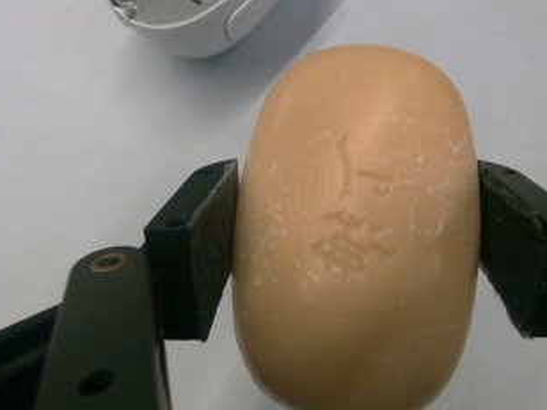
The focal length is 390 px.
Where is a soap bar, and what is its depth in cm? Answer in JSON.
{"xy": [357, 226], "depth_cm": 7.9}
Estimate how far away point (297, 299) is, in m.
0.079
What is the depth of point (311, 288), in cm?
7.8
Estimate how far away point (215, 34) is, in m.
0.185
